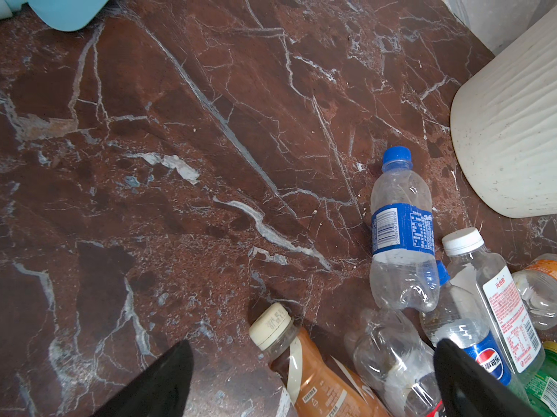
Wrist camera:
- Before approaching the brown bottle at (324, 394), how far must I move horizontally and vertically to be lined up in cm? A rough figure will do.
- Aiming the tool tip at the brown bottle at (324, 394) without moving forward requires 1 cm to the right and 10 cm down.
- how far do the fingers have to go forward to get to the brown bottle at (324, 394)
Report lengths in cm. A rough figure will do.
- In the gripper's forward direction, the gap from the tips to the brown bottle at (324, 394) measures 4 cm.
